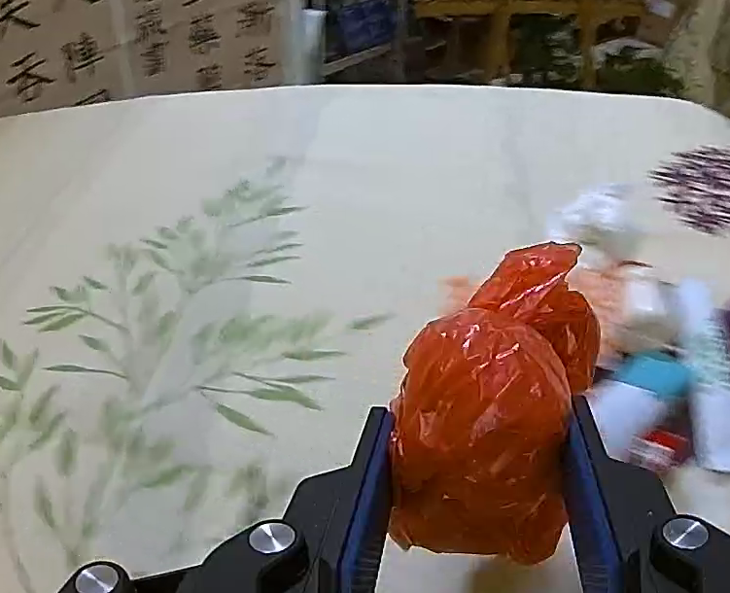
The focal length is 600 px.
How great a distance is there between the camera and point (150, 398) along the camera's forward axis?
22.2cm

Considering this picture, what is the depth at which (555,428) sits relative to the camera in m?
0.105

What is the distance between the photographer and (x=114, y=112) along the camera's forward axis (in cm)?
42.7

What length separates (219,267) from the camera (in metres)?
0.278

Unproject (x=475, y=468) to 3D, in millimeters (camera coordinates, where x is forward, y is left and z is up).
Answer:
(104, -19, -31)

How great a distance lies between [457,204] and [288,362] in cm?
13.1

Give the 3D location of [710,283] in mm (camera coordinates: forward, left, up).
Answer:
(250, -163, 5)

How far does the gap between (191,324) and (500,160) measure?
0.659 feet

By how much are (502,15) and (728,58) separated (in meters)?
0.692

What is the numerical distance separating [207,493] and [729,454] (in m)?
0.185

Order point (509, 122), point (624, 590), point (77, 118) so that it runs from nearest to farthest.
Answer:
1. point (624, 590)
2. point (509, 122)
3. point (77, 118)

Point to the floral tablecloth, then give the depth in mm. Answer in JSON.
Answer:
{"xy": [80, 256], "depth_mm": 291}

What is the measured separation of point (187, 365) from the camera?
0.767ft

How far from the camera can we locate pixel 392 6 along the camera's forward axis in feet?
4.464

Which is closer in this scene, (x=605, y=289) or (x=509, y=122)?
(x=605, y=289)

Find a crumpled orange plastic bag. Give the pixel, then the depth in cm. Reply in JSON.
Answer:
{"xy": [488, 401], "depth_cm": 10.6}

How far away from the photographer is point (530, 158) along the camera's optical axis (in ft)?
1.119

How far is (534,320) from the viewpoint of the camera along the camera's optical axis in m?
0.127
